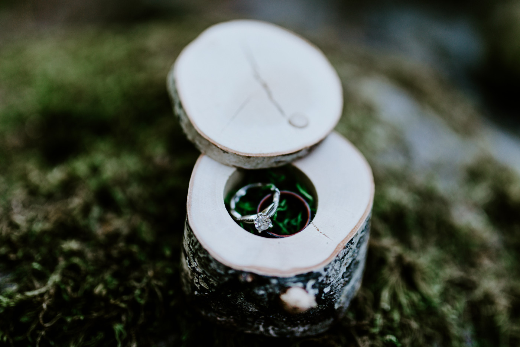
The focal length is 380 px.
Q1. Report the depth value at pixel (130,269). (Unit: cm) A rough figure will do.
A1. 16 centimeters

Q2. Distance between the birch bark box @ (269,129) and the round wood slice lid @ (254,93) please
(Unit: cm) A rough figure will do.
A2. 2 centimeters

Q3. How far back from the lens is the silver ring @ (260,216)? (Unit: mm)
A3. 133 millimeters

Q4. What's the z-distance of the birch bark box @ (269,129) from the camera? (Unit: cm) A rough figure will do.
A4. 15 centimeters

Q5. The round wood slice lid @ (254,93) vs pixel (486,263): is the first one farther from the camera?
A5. no

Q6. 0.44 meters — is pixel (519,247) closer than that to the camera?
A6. yes

